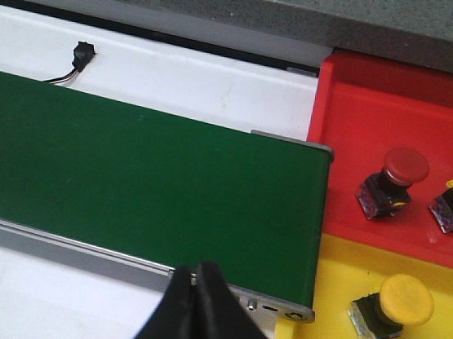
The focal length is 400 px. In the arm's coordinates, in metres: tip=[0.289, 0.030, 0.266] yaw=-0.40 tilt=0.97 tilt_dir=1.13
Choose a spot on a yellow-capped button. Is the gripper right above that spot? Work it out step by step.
Yellow-capped button: at (394, 308)
Where the gripper would land: below the image
Offset right in the image ≈ 0.144 m
Offset up in the image ≈ 0.051 m
Image right, in the arm's axes = (cos(yaw), sin(yaw)) = (cos(-0.40), sin(-0.40)) = (0.921, -0.389)
Image up, in the arm's axes = (-sin(yaw), cos(yaw)) = (0.389, 0.921)
Move = offset right · image right + offset up · image up = 0.144 · (0.921, -0.389) + 0.051 · (0.389, 0.921) = (0.152, -0.009) m
New position = tip + move = (0.289, 0.030) + (0.152, -0.009) = (0.441, 0.021) m
Distance to move = √(0.152² + (-0.009)²) = 0.152 m
Lined up (within 0.02 m)? 0.152 ≥ 0.02, so no
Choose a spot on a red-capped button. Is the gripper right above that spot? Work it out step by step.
Red-capped button: at (393, 183)
Where the gripper would land: below the image
Offset right in the image ≈ 0.182 m
Offset up in the image ≈ 0.166 m
Image right, in the arm's axes = (cos(yaw), sin(yaw)) = (cos(-0.40), sin(-0.40)) = (0.921, -0.389)
Image up, in the arm's axes = (-sin(yaw), cos(yaw)) = (0.389, 0.921)
Move = offset right · image right + offset up · image up = 0.182 · (0.921, -0.389) + 0.166 · (0.389, 0.921) = (0.232, 0.082) m
New position = tip + move = (0.289, 0.030) + (0.232, 0.082) = (0.521, 0.112) m
Distance to move = √(0.232² + 0.082²) = 0.246 m
Lined up (within 0.02 m)? 0.246 ≥ 0.02, so no
